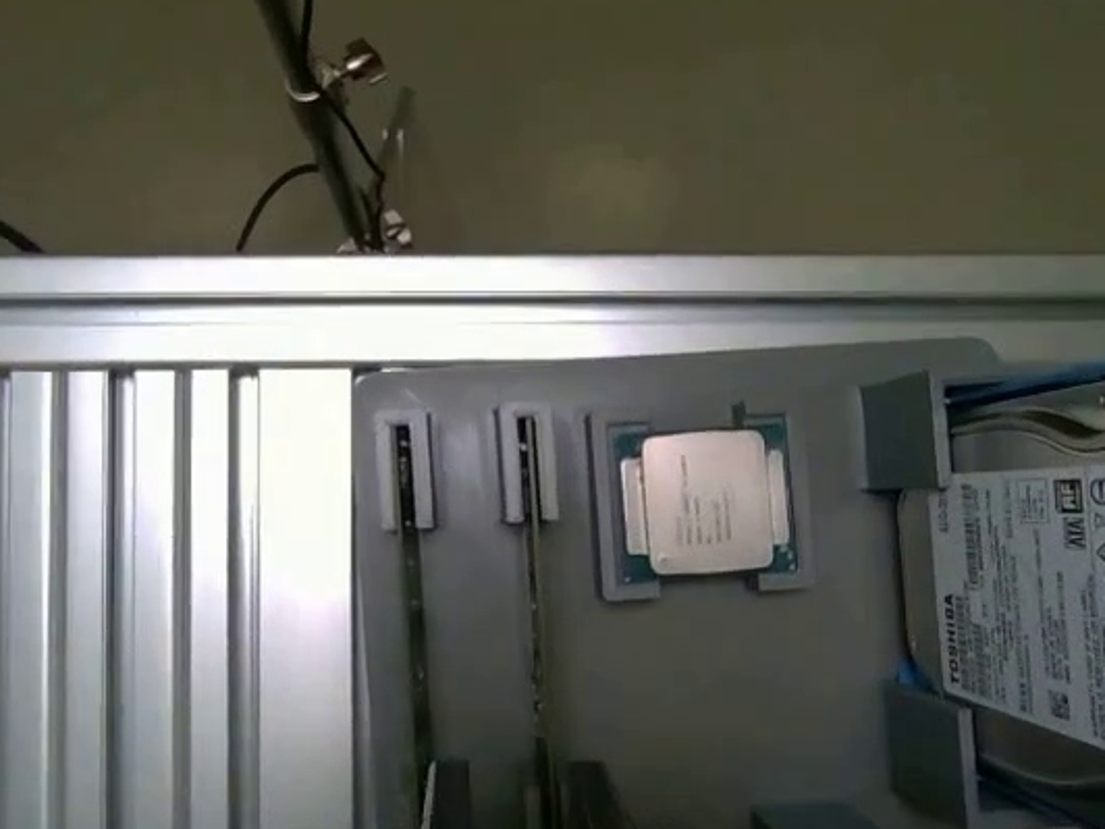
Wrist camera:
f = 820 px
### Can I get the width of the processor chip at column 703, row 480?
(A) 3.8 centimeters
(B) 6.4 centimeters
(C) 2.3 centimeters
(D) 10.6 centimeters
A

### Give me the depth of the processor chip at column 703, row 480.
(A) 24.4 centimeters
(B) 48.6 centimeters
A

